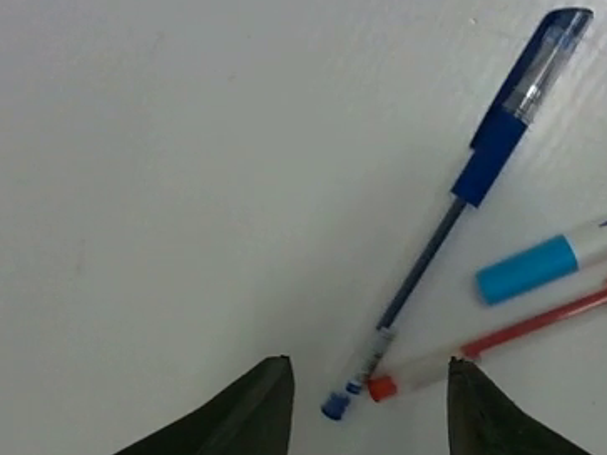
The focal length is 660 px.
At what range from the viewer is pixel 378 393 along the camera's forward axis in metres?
0.21

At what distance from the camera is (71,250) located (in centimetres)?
23.9

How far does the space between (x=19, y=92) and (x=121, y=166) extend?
0.04 meters

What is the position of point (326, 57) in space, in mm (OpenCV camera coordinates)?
(8, -53, 213)

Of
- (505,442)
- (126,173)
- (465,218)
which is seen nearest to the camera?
(505,442)

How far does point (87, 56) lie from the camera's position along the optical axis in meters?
0.23

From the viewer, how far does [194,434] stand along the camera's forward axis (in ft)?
0.32

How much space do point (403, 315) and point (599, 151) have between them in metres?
0.08

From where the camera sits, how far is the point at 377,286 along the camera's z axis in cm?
21.4

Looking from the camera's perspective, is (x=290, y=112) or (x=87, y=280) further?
(x=87, y=280)

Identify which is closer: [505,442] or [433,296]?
[505,442]

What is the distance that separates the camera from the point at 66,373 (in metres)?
0.24

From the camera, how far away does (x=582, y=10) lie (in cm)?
19.1

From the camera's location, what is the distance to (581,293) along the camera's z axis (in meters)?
0.20

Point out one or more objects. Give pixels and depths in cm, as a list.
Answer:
- blue gel pen (479, 168): 19.8 cm

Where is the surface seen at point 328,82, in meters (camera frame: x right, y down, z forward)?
(0.009, -0.045, 0.214)

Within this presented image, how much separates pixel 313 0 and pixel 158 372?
0.14 meters

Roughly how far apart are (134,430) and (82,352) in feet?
0.11
